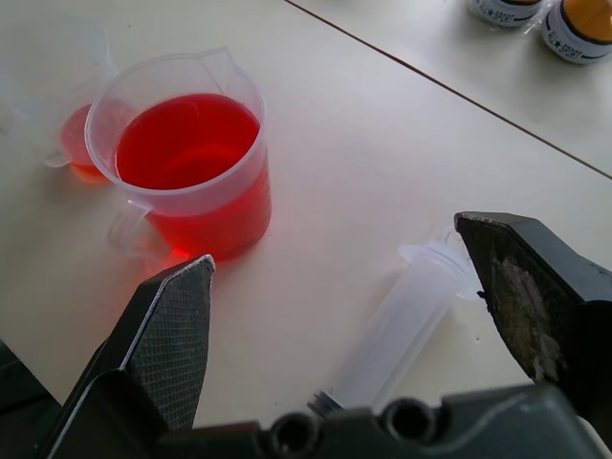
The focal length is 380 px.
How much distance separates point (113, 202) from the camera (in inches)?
9.94

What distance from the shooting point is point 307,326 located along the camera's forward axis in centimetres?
23.1

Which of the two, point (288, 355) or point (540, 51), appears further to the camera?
point (540, 51)

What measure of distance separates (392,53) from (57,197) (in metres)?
0.301

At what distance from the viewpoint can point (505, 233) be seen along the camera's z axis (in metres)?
0.077

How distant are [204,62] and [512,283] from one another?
180mm

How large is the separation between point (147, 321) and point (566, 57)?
0.417 m

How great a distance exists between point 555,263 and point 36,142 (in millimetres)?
313

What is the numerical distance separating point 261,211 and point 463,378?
0.505ft

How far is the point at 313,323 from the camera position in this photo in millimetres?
232

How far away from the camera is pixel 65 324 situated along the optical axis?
0.223m

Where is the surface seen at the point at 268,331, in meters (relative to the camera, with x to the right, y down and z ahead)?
(-0.020, 0.062, 0.229)

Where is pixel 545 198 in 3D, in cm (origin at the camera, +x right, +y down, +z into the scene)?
(19.1, -2.4, 29.2)

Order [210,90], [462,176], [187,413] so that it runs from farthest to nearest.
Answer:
[462,176] > [210,90] > [187,413]

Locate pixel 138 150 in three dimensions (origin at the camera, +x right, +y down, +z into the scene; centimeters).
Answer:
(-8.6, -4.2, 19.9)

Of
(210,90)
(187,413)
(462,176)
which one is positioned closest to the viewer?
(187,413)

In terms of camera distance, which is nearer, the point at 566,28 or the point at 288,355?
the point at 288,355

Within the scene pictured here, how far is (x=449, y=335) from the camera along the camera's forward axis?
23.2 centimetres

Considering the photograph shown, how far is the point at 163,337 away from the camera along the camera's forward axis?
2.80 inches

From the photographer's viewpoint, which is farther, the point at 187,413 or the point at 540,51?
the point at 540,51

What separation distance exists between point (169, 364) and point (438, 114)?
0.313 meters

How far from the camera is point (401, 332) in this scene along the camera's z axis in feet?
0.757

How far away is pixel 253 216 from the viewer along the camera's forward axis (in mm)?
214
